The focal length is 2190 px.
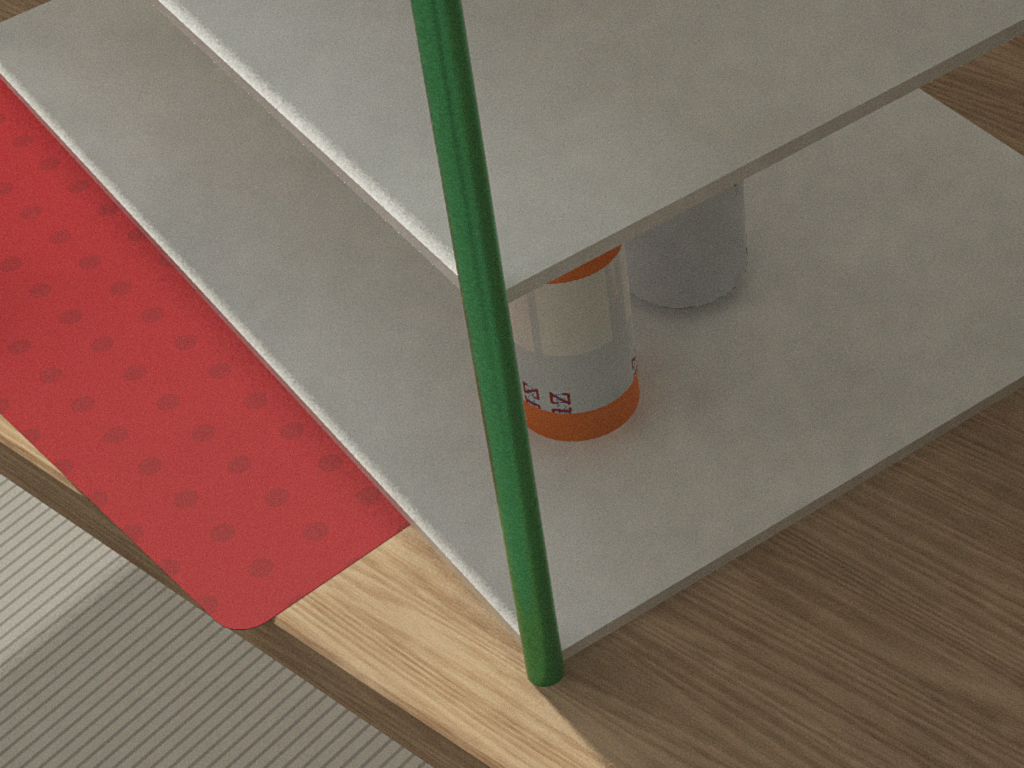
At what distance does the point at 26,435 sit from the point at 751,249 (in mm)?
304

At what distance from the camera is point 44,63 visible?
1067 millimetres

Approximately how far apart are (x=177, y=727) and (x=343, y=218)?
1.09 m

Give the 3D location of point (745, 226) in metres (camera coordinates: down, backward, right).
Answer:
(-0.063, -0.879, 0.094)

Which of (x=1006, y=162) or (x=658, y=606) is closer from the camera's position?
(x=658, y=606)

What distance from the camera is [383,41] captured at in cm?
75.0

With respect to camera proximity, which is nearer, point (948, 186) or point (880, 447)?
point (880, 447)

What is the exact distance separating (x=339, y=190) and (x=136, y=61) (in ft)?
0.52

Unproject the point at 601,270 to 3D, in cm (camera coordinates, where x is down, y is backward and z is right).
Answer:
(-4.1, -78.4, 3.2)

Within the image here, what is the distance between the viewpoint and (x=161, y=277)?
0.94 m

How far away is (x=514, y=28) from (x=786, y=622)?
226 millimetres

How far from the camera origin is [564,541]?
0.80 m

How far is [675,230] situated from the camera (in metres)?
0.85

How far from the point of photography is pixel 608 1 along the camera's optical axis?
752 millimetres

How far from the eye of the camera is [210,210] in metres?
0.97

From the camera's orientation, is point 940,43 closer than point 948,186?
Yes

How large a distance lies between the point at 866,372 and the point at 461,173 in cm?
28.8

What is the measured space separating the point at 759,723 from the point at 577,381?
0.495 feet

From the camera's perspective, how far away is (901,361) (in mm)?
846

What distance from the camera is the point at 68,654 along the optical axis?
6.656ft

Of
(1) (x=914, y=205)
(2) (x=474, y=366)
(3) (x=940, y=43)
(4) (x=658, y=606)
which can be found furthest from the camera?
(1) (x=914, y=205)

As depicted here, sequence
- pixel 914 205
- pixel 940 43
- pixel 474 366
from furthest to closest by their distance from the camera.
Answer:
pixel 914 205 > pixel 940 43 > pixel 474 366

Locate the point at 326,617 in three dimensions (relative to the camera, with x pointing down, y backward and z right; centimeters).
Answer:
(8.4, -79.1, -6.7)
